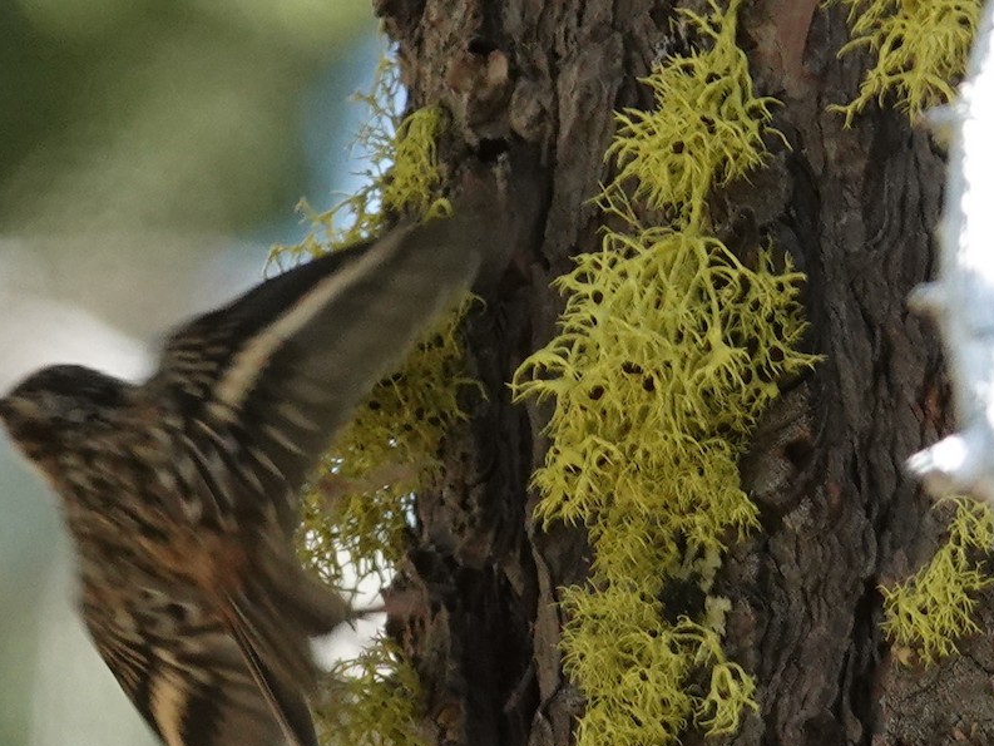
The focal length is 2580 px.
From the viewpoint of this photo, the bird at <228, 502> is 50.7 cm away.
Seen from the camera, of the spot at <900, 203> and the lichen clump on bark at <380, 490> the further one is the lichen clump on bark at <380, 490>.
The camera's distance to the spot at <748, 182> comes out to 45.2 cm.
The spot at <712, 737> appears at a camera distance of 44.5 cm.
